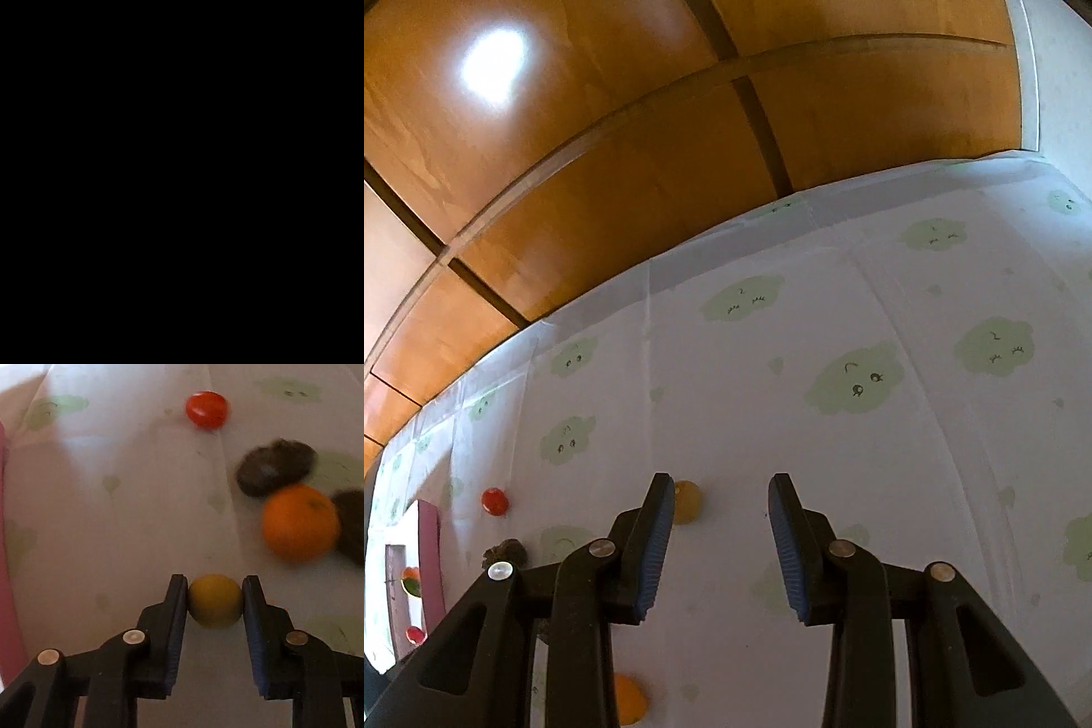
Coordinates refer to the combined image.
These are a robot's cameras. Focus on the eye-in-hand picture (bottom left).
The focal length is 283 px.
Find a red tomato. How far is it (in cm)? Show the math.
Pixel: (207, 410)
Edges: (185, 407), (228, 414)
Size in pixels = sqrt((228 - 185)^2 + (414 - 407)^2) = 44 px
Actual size ≈ 3.0 cm
Depth = focal length * actual size / size in pixels = 283 * 3.0 / 44 = 19.3 cm
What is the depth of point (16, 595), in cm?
11.8
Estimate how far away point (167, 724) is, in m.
0.10
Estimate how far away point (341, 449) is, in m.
0.20
